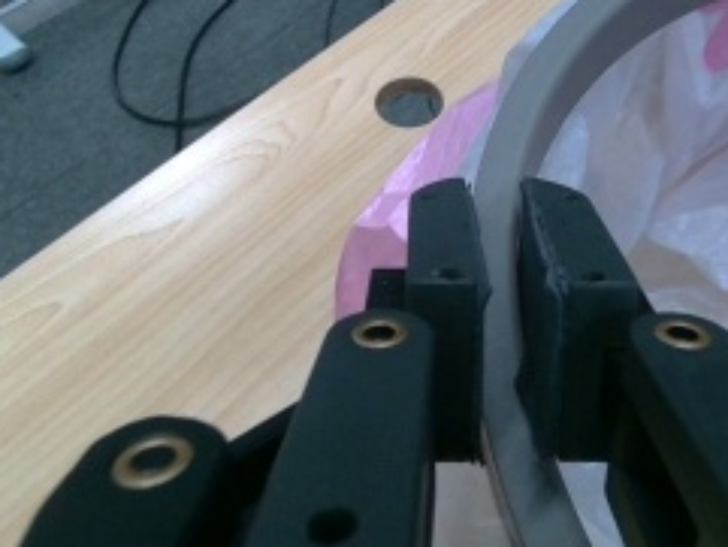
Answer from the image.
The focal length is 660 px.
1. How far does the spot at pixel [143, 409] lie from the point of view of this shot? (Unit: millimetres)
377
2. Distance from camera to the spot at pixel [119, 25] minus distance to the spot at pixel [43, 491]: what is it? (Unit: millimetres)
1161
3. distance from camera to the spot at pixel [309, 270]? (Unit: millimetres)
410
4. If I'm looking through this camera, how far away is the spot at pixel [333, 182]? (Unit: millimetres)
442
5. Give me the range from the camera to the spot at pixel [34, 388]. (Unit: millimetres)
391
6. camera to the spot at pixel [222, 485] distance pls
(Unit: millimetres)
63
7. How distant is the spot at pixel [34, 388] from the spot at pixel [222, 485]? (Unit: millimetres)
370
